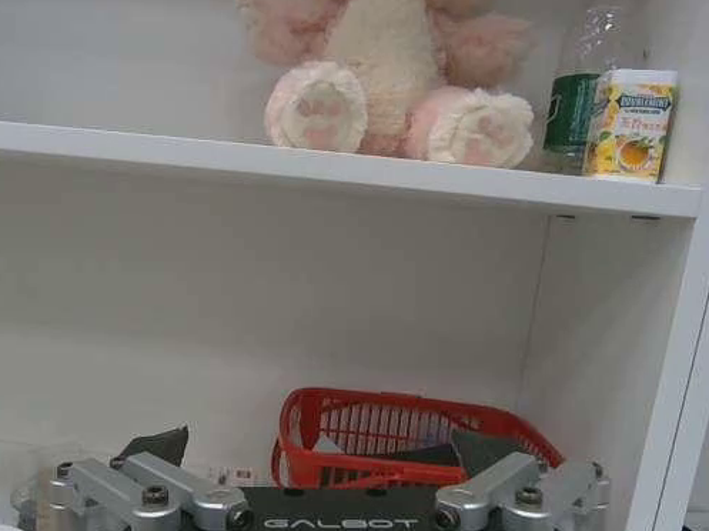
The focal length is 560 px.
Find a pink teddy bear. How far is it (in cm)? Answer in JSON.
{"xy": [391, 49], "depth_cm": 44.4}
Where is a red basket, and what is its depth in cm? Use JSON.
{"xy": [368, 424], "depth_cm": 62.1}
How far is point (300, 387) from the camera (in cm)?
63.0
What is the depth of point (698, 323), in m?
0.36
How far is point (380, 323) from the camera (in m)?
0.61
